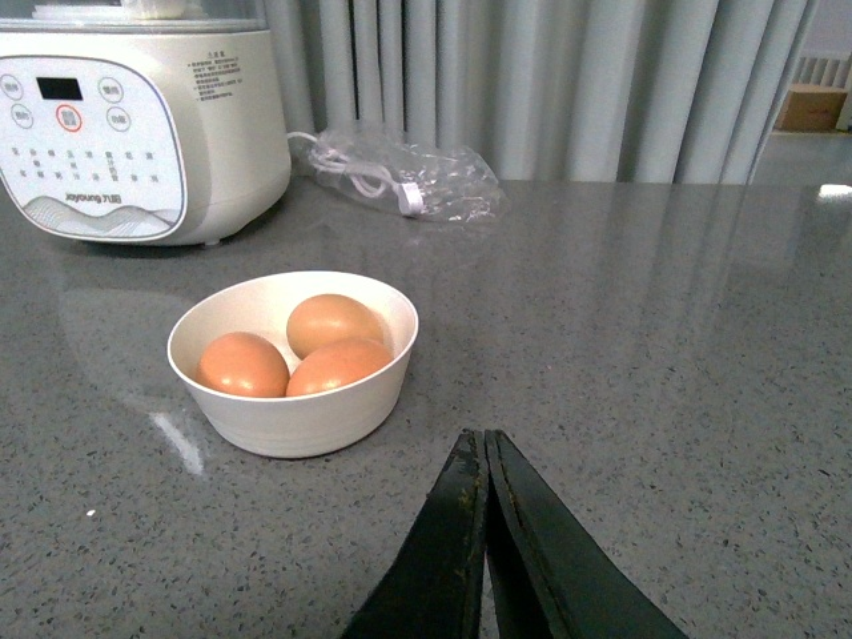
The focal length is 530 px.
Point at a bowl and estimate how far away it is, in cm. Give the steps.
Location: (312, 425)
Edges: (171, 364), (406, 364)
Size in pixels = 406 - 171 = 235 px
Actual size ~ 10.5 cm
Distance = focal length * actual size / size in pixels = 530 * 10.5 / 235 = 23.7 cm
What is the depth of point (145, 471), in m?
0.239
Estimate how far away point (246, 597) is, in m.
0.189
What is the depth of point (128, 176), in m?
0.390
